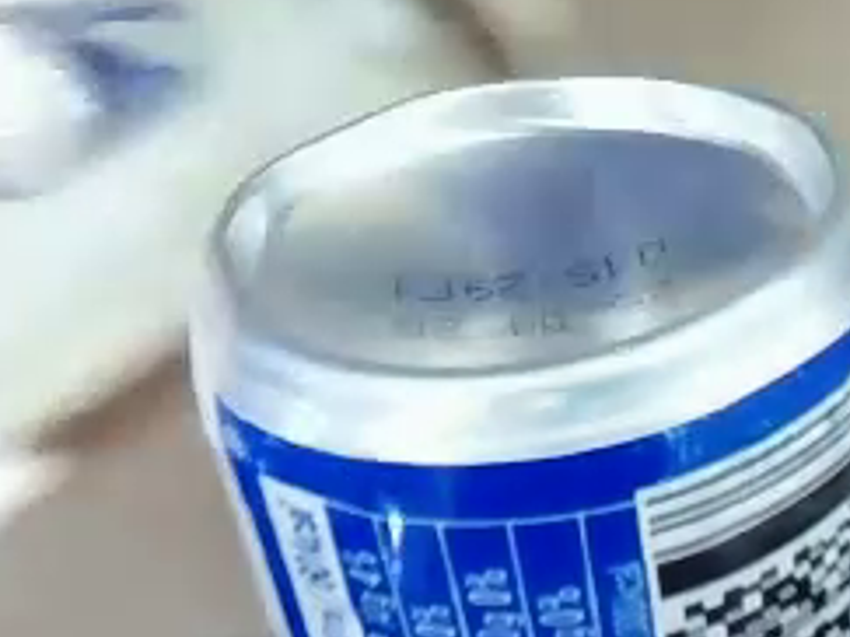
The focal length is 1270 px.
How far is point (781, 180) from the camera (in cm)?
9.7
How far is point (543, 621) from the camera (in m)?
0.085
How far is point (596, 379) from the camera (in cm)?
8.2
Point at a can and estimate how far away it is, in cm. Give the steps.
Position in the image: (50, 82)
Edges: (32, 1), (89, 163)
Span in pixels = √((89 - 32)² + (163 - 1)²) = 172 px
True span ≈ 6.3 cm
Distance = focal length × true span / span in pixels = 1270 × 6.3 / 172 = 46.5 cm
